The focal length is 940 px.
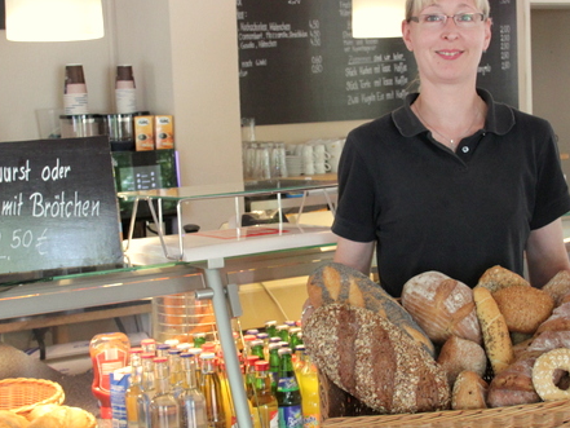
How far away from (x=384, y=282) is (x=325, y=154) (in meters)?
2.90

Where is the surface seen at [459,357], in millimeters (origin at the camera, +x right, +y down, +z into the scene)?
(310, 255, 1647)

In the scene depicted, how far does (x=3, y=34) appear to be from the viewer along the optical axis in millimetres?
4501

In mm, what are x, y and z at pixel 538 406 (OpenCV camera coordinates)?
(406, 309, 1479)

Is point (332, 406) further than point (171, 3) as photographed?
No

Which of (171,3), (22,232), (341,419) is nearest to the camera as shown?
(341,419)

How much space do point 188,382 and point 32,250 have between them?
412 mm

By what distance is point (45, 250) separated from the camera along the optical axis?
70.5 inches

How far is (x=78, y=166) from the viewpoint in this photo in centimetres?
180

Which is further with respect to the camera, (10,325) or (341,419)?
(10,325)

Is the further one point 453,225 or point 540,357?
point 453,225

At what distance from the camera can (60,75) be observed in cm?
463

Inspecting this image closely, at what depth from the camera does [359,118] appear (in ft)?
17.5

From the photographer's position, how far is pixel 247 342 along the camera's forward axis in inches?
82.1

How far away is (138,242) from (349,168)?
0.65m

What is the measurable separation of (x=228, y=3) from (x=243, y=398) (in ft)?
9.46

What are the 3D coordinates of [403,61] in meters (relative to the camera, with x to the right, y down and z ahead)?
(0.70, -0.90, 5.48)

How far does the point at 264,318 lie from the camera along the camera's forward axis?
2164 millimetres

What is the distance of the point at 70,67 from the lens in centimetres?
436

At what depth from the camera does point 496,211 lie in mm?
1901

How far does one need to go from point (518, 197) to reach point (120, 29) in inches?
126

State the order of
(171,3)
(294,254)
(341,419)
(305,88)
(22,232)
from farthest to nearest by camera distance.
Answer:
(305,88) > (171,3) > (294,254) > (22,232) > (341,419)

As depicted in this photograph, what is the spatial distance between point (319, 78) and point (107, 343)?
11.1 feet
